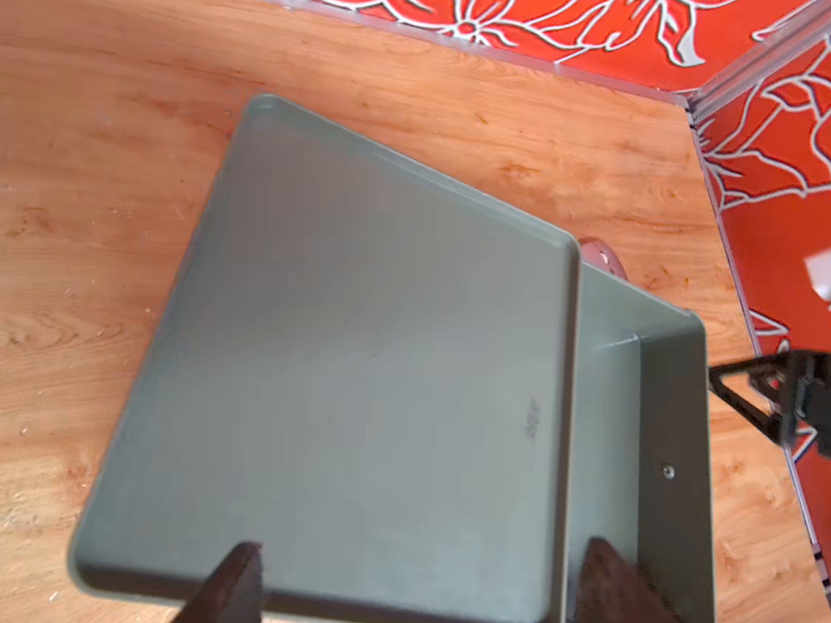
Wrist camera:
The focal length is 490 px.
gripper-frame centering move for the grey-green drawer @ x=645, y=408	right 7 inches; down 6 inches
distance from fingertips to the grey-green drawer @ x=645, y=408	13 inches
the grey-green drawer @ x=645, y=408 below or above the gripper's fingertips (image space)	above
